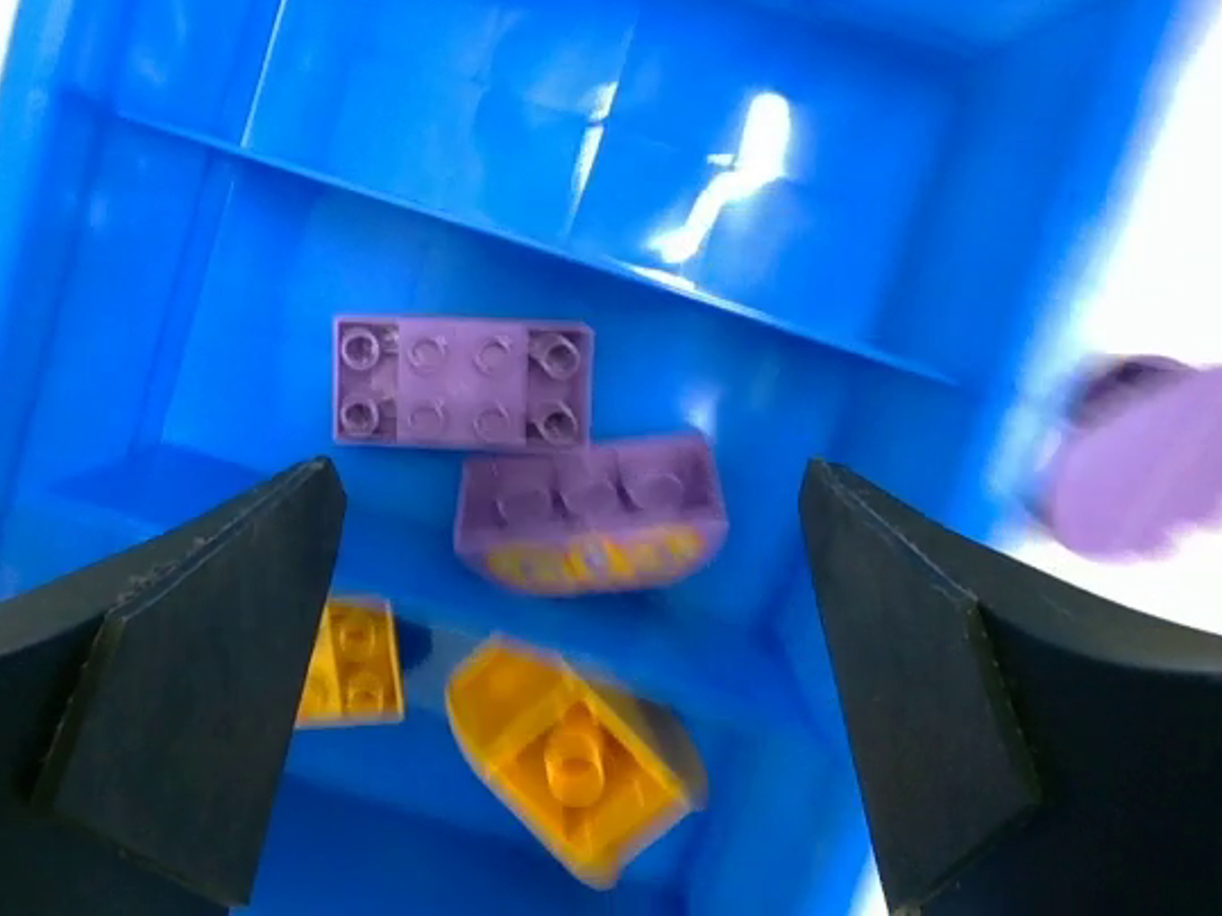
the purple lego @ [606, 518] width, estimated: 1.4 inches
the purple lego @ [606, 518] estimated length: 2.6 inches
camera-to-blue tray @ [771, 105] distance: 9.1 inches
